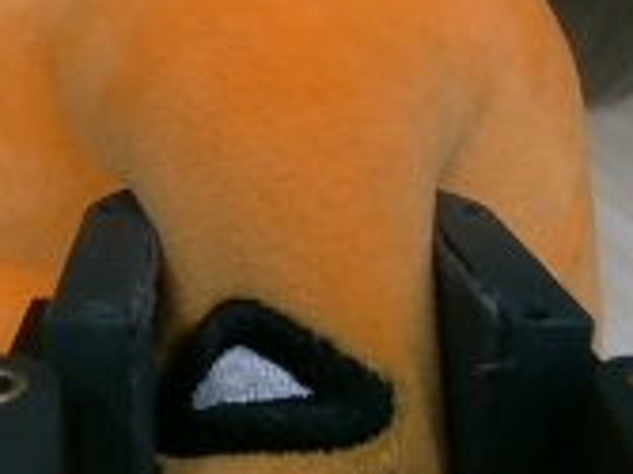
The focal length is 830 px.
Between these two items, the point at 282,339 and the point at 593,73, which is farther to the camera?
the point at 593,73

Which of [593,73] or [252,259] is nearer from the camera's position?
[252,259]

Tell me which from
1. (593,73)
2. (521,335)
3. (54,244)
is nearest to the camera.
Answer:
(521,335)

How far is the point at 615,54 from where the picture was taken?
23.2cm

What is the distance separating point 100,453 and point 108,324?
1.2 centimetres

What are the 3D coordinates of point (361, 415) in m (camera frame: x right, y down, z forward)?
(0.004, 0.017, 0.081)

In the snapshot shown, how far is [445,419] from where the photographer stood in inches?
3.34

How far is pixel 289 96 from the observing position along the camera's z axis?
0.276 ft

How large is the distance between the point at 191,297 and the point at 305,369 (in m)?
0.013

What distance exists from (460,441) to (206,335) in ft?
0.087

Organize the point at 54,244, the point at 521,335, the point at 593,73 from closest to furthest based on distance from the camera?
the point at 521,335 → the point at 54,244 → the point at 593,73

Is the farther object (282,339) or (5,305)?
(5,305)

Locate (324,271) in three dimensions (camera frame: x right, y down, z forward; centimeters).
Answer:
(0.0, 0.3, 8.1)

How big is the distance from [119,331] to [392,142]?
0.115 feet

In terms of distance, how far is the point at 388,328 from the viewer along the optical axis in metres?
0.083

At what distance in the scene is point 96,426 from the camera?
7.3 cm

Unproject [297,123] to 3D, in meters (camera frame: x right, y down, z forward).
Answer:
(-0.002, -0.012, 0.083)

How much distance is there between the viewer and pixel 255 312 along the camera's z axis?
82 millimetres

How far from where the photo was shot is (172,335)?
0.083m

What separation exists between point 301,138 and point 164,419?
0.031 m

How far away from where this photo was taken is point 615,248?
241mm

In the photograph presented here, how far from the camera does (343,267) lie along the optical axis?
0.268ft

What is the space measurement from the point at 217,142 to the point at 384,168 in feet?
0.057
